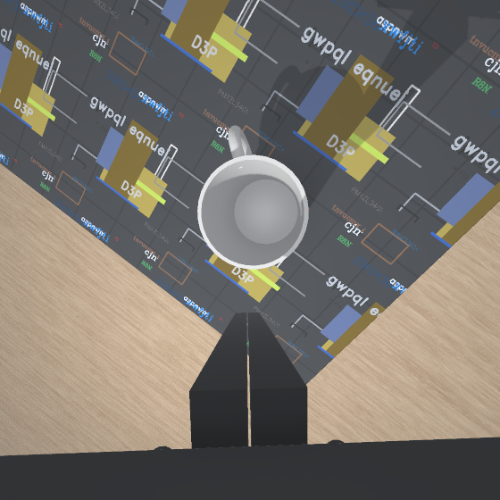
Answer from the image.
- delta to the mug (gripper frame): 0.007 meters to the right, 0.085 meters up, 0.135 meters forward.
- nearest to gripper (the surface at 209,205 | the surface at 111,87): The surface at 209,205.
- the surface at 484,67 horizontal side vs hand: Right.
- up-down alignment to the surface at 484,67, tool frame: 0.209 meters up.
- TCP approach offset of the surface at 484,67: 0.081 meters.
